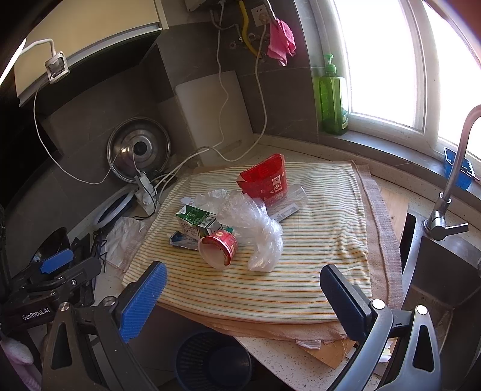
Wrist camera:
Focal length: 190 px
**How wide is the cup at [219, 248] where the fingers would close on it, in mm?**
75 mm

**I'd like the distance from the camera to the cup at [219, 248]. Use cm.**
34.0 cm

